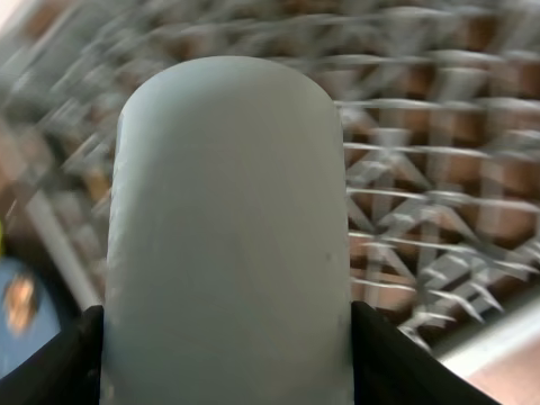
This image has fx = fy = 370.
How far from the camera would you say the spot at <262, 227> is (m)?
0.078 metres
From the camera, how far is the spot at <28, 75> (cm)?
38.3 centimetres
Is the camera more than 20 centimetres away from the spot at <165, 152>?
no
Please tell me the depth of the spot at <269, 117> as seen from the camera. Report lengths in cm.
8.5 centimetres
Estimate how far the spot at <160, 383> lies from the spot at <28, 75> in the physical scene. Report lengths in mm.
439 millimetres
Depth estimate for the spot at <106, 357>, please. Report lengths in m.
0.079 metres
